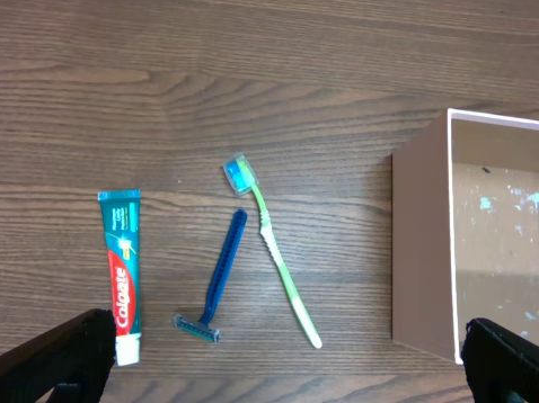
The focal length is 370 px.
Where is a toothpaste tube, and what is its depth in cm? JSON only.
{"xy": [120, 202], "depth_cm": 32.0}
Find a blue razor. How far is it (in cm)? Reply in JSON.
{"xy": [197, 328], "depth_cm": 30.9}
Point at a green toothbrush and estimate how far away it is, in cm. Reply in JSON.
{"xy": [237, 168], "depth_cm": 33.8}
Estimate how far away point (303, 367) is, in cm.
32.0
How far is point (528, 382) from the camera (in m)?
0.070
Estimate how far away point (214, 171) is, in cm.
34.8
